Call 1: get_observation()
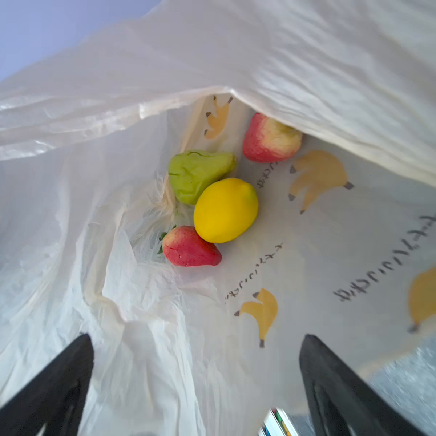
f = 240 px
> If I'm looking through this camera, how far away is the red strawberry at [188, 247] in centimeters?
29.3 cm
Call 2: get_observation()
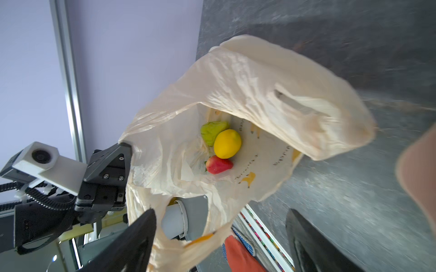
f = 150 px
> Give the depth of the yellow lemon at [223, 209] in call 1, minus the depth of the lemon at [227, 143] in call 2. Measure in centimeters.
-11.4 cm
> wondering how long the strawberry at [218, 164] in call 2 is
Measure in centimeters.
6.6 cm
